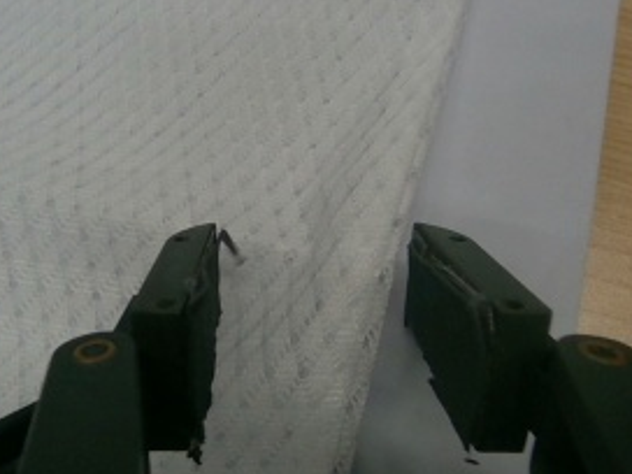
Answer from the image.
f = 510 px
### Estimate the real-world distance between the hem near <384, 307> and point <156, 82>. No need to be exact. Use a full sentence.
The estimated distance from point <156, 82> to the hem near <384, 307> is 102mm.

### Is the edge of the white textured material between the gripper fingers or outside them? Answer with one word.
between

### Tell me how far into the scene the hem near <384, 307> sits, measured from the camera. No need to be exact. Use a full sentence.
The hem near <384, 307> has a depth from the camera of 129mm.

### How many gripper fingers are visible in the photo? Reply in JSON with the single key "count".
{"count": 2}

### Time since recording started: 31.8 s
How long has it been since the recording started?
31.8 seconds

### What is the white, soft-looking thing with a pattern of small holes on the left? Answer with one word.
fabric

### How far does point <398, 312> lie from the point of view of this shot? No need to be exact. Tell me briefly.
Along the camera's viewing axis, point <398, 312> is 135mm out.

